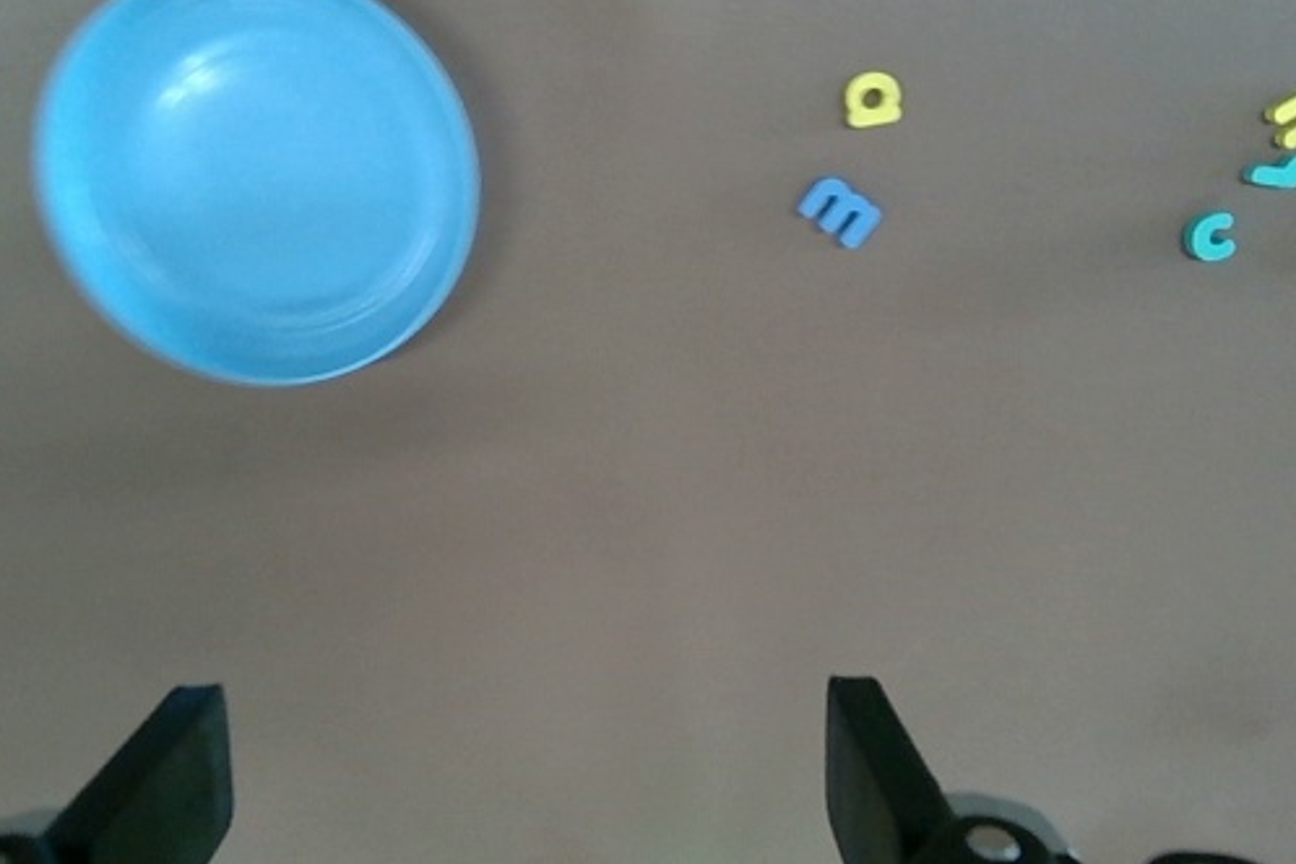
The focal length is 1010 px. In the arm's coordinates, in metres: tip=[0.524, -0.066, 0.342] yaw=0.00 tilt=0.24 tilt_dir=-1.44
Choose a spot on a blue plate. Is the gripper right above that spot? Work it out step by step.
Blue plate: pixel (256, 162)
Spot straight below the gripper: (551, 215)
Error right in the image ≈ -0.140 m
Error up in the image ≈ 0.031 m
Image right, in the arm's axes = (cos(yaw), sin(yaw)) = (cos(0.00), sin(0.00)) = (1.000, 0.000)
Image up, in the arm's axes = (-sin(yaw), cos(yaw)) = (0.000, 1.000)
Move = error right × image right + error up × image up = -0.140 × (1.000, 0.000) + 0.031 × (0.000, 1.000) = (-0.140, 0.031) m
New position = tip + move = (0.524, -0.066) + (-0.140, 0.031) = (0.384, -0.035) m
Distance to move = √((-0.140)² + 0.031²) = 0.143 m
Lined up (within 0.02 m)? 0.143 ≥ 0.02, so no
